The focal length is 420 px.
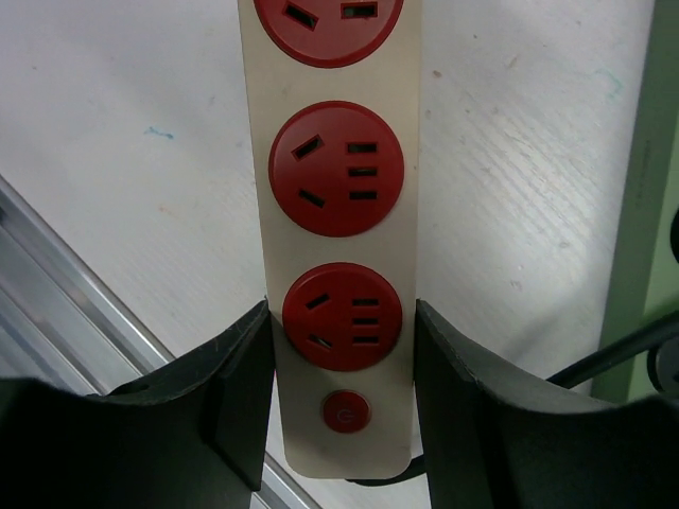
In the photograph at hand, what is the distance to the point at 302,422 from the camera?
0.445 ft

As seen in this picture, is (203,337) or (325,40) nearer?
(325,40)

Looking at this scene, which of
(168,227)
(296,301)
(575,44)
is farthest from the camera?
(168,227)

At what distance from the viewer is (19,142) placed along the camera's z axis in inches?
8.53

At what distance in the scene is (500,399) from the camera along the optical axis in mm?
64

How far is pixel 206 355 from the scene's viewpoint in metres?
0.094

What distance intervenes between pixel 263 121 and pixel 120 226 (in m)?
0.140

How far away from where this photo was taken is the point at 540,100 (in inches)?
6.46

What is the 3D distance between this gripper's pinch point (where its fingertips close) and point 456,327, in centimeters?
6.2

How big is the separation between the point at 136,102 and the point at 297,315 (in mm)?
147

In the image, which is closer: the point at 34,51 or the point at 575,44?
the point at 575,44

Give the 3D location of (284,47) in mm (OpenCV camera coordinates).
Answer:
(-15, -52, 101)

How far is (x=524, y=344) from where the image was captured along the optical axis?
18.0cm

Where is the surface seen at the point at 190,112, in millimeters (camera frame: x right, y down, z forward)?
(-74, -70, 195)

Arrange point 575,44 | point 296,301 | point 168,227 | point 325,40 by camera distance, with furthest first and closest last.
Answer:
point 168,227 > point 575,44 > point 296,301 > point 325,40

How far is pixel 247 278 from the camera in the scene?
0.201 meters

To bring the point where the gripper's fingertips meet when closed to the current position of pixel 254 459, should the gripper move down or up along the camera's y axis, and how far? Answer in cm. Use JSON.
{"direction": "down", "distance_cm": 3.0}

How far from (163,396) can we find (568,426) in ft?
0.191

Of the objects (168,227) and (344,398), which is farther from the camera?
(168,227)

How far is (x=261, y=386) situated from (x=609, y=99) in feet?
0.538

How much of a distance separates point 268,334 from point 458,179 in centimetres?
10.4

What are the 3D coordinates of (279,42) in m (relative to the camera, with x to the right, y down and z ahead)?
(-0.017, -0.053, 0.101)

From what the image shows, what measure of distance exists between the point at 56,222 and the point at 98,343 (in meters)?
0.068

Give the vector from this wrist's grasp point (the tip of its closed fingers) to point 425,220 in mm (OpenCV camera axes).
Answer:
(35, -36, 31)

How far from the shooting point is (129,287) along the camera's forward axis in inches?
8.49

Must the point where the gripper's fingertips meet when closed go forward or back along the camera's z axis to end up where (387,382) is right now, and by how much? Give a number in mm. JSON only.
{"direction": "back", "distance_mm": 19}

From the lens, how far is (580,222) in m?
0.168
